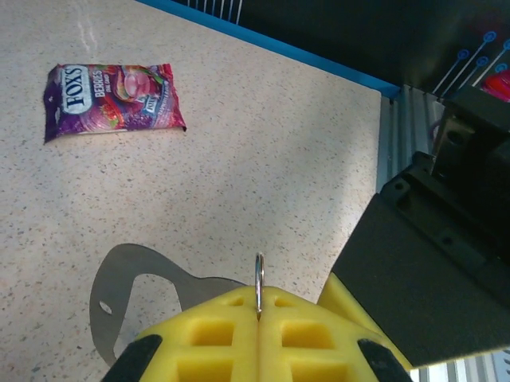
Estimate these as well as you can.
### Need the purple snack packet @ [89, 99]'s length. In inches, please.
6.3 in

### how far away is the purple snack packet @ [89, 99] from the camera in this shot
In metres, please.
0.369 m

